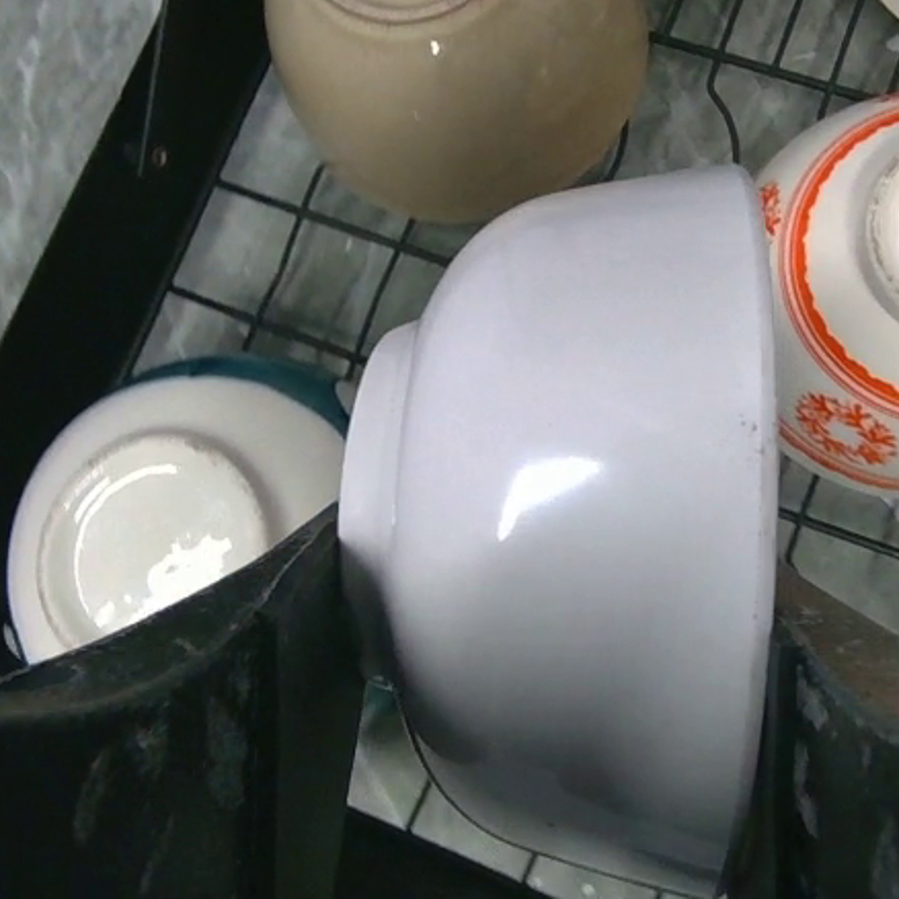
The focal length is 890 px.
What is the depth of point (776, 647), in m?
0.091
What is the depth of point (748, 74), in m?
0.294
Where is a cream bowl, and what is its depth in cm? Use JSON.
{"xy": [559, 487], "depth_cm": 9.4}
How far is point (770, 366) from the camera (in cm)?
9.2
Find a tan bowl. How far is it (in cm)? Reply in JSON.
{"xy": [456, 21], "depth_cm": 21.8}
